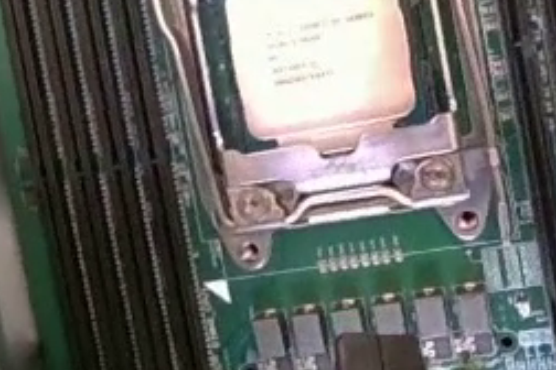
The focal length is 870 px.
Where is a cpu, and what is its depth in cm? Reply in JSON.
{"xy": [312, 49], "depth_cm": 21.1}
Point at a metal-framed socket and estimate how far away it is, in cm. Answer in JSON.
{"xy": [316, 212], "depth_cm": 21.6}
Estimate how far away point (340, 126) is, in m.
0.211
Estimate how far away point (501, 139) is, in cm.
21.3
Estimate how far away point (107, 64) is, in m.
0.223
